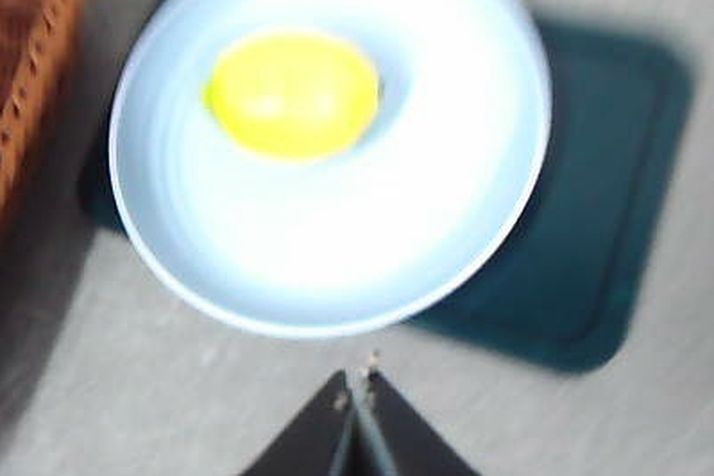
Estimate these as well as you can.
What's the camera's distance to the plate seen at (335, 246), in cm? The depth of the plate seen at (335, 246) is 36.1 centimetres.
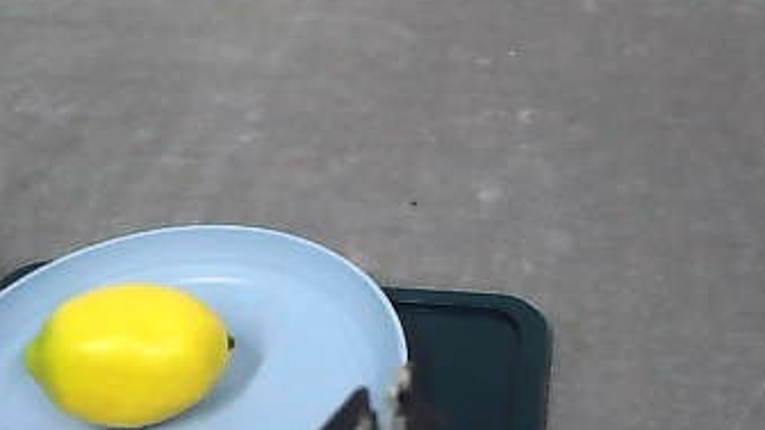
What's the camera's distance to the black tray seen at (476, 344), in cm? The depth of the black tray seen at (476, 344) is 45.9 centimetres.
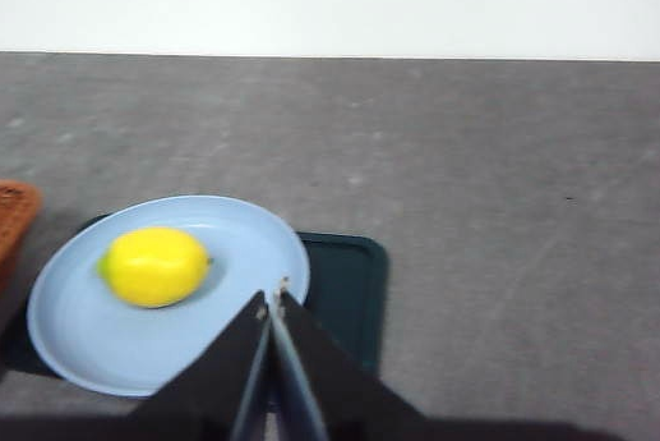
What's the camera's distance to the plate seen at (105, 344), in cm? The depth of the plate seen at (105, 344) is 39.9 centimetres.
